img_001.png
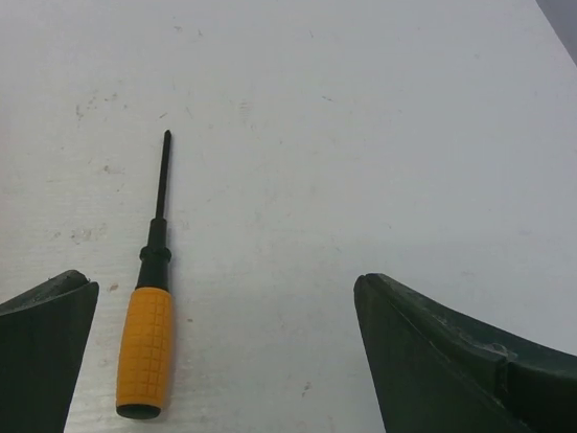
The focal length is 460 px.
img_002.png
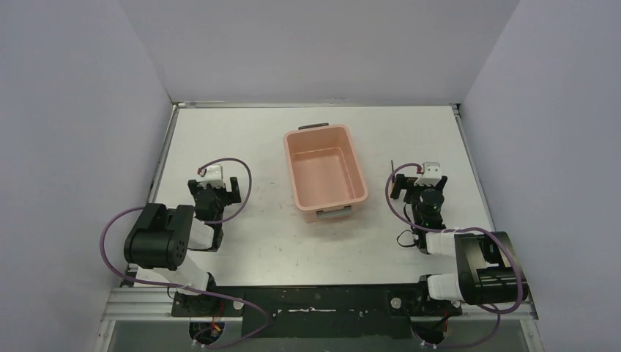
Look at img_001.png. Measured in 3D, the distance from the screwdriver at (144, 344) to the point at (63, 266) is 0.07 metres.
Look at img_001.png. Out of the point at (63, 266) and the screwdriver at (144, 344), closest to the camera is the screwdriver at (144, 344).
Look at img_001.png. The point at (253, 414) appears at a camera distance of 0.20 metres.
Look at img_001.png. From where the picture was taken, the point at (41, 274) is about 0.22 metres away.
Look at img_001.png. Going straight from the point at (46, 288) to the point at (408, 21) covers 0.32 metres.
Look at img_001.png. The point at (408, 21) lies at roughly 0.35 metres from the camera.
